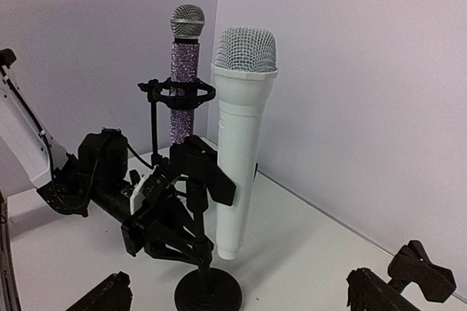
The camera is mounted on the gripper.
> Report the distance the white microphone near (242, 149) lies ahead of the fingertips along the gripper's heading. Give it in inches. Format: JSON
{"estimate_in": 5.3}
